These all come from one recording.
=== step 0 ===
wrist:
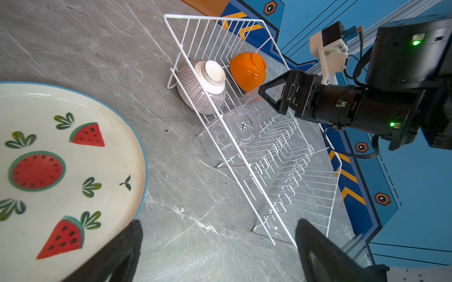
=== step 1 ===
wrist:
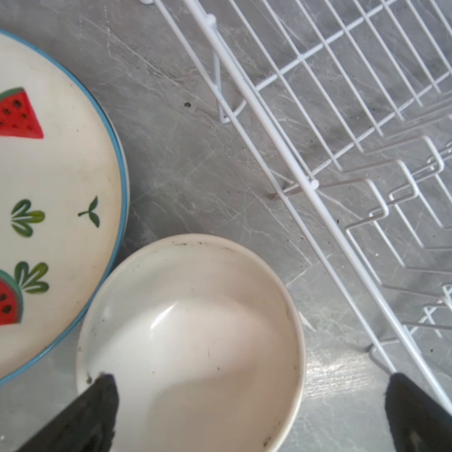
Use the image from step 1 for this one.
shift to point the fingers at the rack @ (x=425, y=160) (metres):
right by 0.173, up by 0.024
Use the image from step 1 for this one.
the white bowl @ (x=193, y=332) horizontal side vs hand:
left
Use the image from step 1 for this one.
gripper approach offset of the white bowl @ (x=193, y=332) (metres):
0.078
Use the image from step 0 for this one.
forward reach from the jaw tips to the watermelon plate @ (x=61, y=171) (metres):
0.085
